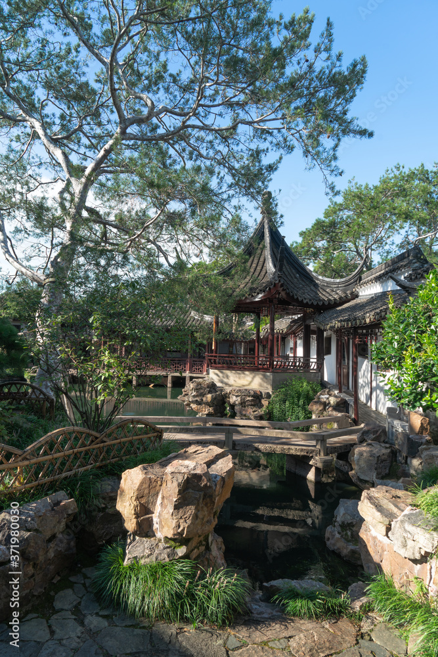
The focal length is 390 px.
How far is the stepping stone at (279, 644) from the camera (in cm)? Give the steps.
Endpoints: (268, 645), (288, 642)
Actual span: about 16.4 cm
Span in pixels = sqrt((288 - 268)^2 + (645 - 642)^2) = 20 px
Depth = focal length * actual span / span in pixels = 390 * 16.4 / 20 = 319.8 cm
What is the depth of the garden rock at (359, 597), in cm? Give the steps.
Endpoints: (358, 581), (358, 611)
Actual span: about 31.4 cm
Span in pixels = 611 - 581 = 30 px
Depth = focal length * actual span / span in pixels = 390 * 31.4 / 30 = 408.2 cm
